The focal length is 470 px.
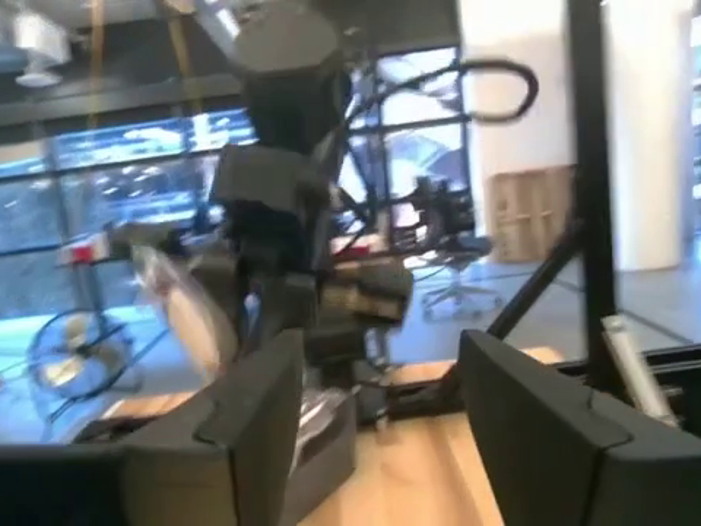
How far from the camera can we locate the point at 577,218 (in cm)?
60.2

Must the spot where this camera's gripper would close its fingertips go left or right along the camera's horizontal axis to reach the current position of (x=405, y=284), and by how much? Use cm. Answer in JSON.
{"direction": "right", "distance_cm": 2.3}

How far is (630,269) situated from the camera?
4.237 meters

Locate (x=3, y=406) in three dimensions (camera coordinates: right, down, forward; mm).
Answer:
(-2322, 963, 3099)

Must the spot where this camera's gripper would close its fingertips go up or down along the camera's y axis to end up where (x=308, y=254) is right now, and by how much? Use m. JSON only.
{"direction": "up", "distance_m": 0.025}

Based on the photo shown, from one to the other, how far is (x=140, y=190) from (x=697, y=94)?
495.6cm

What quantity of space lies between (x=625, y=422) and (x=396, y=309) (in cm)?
22.7

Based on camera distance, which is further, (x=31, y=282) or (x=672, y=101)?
(x=31, y=282)

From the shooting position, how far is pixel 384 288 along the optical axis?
28.3cm

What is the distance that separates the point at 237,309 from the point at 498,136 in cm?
440.5

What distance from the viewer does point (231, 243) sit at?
28.6 centimetres

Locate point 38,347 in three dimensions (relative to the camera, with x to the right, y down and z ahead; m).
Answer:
(-2.057, 0.554, 3.067)

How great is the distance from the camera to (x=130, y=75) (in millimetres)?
4179

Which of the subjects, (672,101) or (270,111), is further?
(672,101)

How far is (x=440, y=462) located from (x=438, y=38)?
14.019 feet

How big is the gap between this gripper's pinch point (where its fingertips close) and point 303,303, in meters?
0.177

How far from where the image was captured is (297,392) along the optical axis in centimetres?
9.5

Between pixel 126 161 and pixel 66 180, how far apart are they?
2.019 feet

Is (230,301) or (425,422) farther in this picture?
(425,422)

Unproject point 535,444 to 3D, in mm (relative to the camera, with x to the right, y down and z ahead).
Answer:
(29, 28, 73)

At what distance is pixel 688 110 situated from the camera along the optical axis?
391.2 centimetres

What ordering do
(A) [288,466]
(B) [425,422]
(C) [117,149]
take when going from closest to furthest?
(A) [288,466]
(B) [425,422]
(C) [117,149]

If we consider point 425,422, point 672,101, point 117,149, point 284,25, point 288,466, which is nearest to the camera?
point 288,466

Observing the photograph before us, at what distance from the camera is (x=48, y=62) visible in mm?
4067

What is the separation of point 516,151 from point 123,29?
365.9 centimetres

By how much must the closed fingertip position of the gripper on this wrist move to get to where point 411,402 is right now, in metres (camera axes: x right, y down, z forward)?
(0.073, 0.170, 0.532)

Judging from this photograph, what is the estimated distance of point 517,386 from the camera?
78mm
